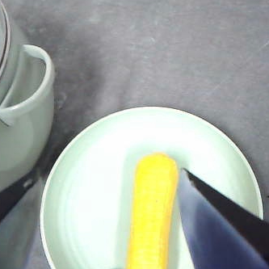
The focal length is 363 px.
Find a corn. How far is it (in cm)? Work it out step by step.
Pixel: (153, 219)
Edge pixels: (130, 225), (170, 229)
Apparent size = sqrt((170 - 130)**2 + (229 - 225)**2) = 40 px
Physical size ~ 3.4 cm
Distance from the camera = focal length * physical size / apparent size = 363 * 3.4 / 40 = 30.9 cm
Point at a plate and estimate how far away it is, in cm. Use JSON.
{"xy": [87, 205], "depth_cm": 36.0}
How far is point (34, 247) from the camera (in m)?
0.357
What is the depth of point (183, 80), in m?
0.417
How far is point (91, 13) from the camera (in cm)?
50.0
